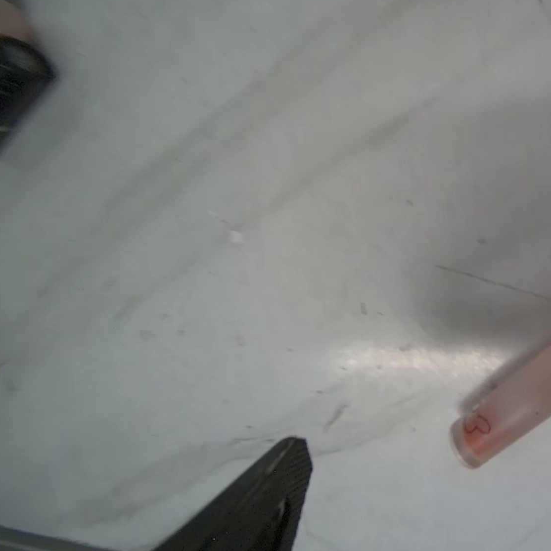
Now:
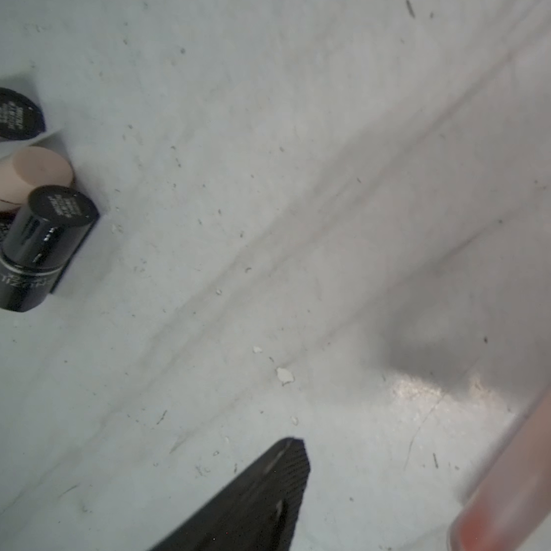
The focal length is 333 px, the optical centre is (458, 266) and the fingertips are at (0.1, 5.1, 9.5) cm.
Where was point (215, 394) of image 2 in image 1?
[167, 257]
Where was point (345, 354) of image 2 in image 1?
[294, 217]
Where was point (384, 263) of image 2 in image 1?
[333, 136]
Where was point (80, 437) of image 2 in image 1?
[15, 307]
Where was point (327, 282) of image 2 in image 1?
[282, 151]
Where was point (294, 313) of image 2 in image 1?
[249, 179]
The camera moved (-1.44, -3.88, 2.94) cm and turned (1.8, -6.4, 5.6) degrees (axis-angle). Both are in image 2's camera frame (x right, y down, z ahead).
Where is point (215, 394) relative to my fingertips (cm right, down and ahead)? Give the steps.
In image 1: (167, 257)
Lens distortion: small, but non-square pixels can throw off triangulation
Depth by eye ~ 14.9 cm
Right of the camera ~ -10.9 cm
Down from the camera ~ 5.3 cm
From the fingertips = (right, down, depth) - fingertips = (-10.9, 5.3, 14.9) - (0.1, 5.1, 9.5) = (-11.0, 0.2, 5.4) cm
Between the fingers? no
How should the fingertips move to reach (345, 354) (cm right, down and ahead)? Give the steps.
In image 1: (294, 217)
Lens distortion: small, but non-square pixels can throw off triangulation
Depth by eye ~ 12.1 cm
Right of the camera ~ -4.1 cm
Down from the camera ~ 3.0 cm
From the fingertips = (right, down, depth) - fingertips = (-4.1, 3.0, 12.1) - (0.1, 5.1, 9.5) = (-4.2, -2.1, 2.6) cm
Between the fingers? no
